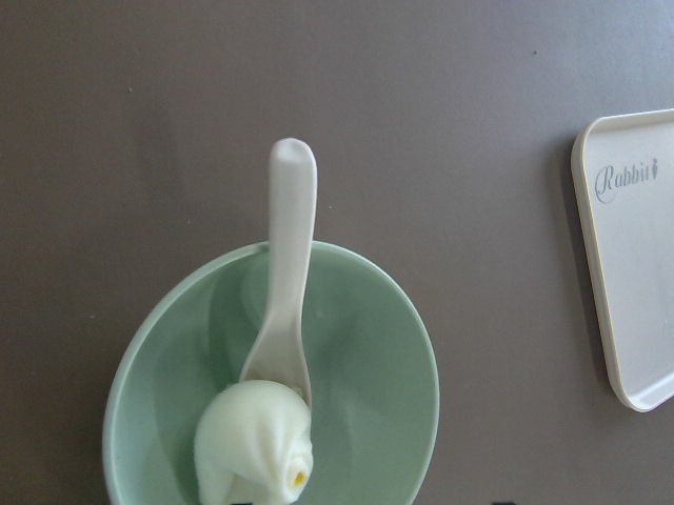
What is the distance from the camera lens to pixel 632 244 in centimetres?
38.3

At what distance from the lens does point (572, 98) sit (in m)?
0.360

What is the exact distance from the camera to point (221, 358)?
0.210m

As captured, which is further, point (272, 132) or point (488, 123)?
point (488, 123)

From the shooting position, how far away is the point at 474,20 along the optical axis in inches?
12.45

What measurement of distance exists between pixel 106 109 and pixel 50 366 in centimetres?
10.9

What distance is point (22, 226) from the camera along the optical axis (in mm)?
193

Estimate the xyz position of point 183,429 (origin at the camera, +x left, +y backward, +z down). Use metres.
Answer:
(0.061, -0.196, 0.070)

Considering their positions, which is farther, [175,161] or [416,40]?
[416,40]

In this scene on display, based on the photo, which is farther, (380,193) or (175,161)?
(380,193)

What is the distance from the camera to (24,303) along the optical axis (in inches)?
7.56

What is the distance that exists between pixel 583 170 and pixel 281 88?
0.742 feet

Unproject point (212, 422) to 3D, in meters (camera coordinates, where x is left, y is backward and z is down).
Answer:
(0.045, -0.175, 0.060)

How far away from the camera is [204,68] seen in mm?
231

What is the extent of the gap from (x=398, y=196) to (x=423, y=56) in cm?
8.9

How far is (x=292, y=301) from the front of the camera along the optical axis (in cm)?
19.2

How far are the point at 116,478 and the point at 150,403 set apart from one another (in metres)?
0.029

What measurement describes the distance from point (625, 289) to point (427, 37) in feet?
0.800

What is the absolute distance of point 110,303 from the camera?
0.678 feet

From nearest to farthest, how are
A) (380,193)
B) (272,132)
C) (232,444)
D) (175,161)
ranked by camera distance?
(232,444)
(175,161)
(272,132)
(380,193)

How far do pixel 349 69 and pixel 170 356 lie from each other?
0.176 m

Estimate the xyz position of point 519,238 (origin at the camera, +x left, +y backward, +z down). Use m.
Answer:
(-0.121, -0.326, -0.011)

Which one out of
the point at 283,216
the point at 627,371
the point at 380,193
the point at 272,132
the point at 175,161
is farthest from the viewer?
the point at 627,371
